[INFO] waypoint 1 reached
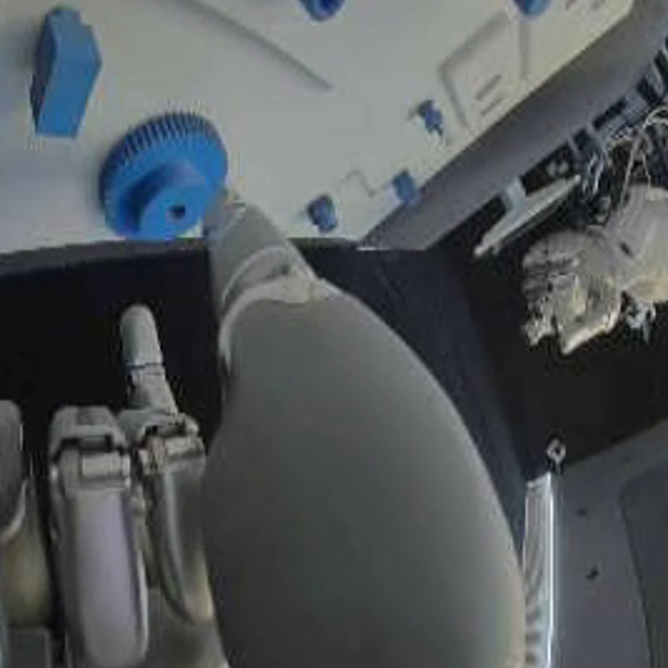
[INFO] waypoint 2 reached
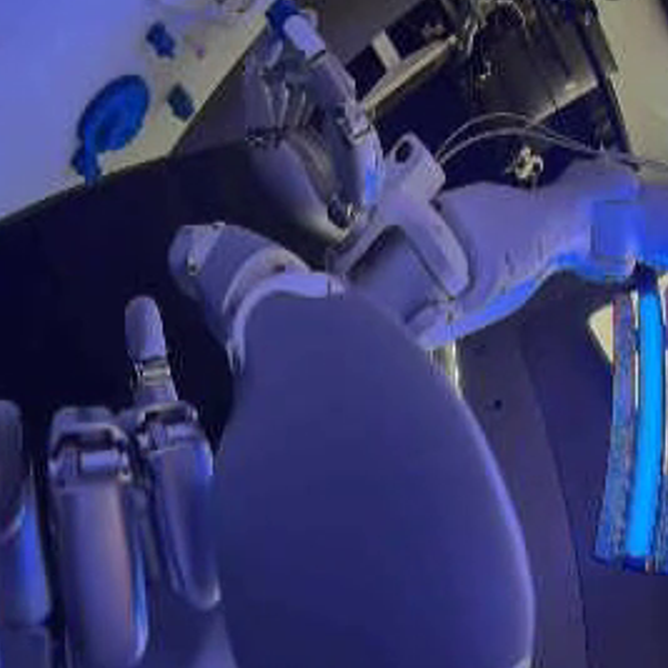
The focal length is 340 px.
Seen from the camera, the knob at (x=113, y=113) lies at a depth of 0.187 m.
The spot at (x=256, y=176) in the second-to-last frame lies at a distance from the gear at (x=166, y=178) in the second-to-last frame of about 0.076 m.
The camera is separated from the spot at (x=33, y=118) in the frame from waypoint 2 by 0.132 m.
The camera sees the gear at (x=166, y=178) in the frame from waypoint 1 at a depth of 0.121 m.
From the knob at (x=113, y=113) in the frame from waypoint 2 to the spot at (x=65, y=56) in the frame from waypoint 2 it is 0.067 m.
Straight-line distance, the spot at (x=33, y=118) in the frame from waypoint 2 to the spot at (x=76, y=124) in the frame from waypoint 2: 0.045 m.
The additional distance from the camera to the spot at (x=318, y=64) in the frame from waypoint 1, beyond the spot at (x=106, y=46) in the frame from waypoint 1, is 0.056 m.
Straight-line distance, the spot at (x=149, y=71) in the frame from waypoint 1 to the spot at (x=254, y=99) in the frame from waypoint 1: 0.052 m.
